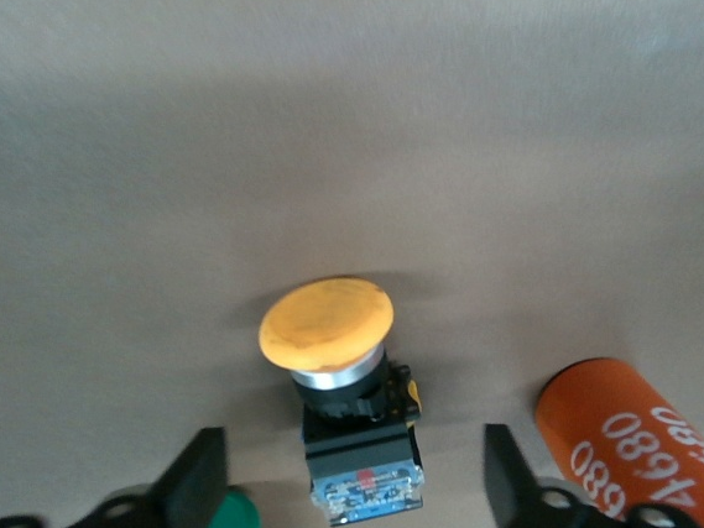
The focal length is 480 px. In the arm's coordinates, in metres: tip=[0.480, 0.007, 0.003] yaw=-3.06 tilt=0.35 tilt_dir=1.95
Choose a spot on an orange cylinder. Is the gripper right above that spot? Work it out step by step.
Orange cylinder: at (662, 451)
Spot straight below the gripper: (357, 439)
Gap right in the image ≈ 0.089 m
Gap up in the image ≈ 0.013 m, after correcting for the viewing angle (in raw pixels, the point is below the landing spot)
Image right, in the arm's axes = (cos(yaw), sin(yaw)) = (cos(-3.06), sin(-3.06)) = (-0.997, -0.082)
Image up, in the arm's axes = (-sin(yaw), cos(yaw)) = (0.082, -0.997)
Move = gap right * image right + gap up * image up = 0.089 * (-0.997, -0.082) + 0.013 * (0.082, -0.997) = (-0.088, -0.020) m
Goal = tip + move = (0.480, 0.007) + (-0.088, -0.020) = (0.392, -0.013) m
Length of the move = sqrt((-0.088)^2 + (-0.020)^2) = 0.090 m
Lined up (within 0.02 m)? 0.090 >= 0.02, so no
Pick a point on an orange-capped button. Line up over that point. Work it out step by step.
Orange-capped button: at (328, 324)
Spot straight below the gripper: (357, 439)
Gap right in the image ≈ -0.006 m
Gap up in the image ≈ 0.052 m
Image right, in the arm's axes = (cos(yaw), sin(yaw)) = (cos(-3.06), sin(-3.06)) = (-0.997, -0.082)
Image up, in the arm's axes = (-sin(yaw), cos(yaw)) = (0.082, -0.997)
Move = gap right * image right + gap up * image up = -0.006 * (-0.997, -0.082) + 0.052 * (0.082, -0.997) = (0.010, -0.051) m
Goal = tip + move = (0.480, 0.007) + (0.010, -0.051) = (0.490, -0.044) m
Length of the move = sqrt(0.010^2 + (-0.051)^2) = 0.052 m
Lined up already (within 0.02 m)? 0.052 >= 0.02, so no
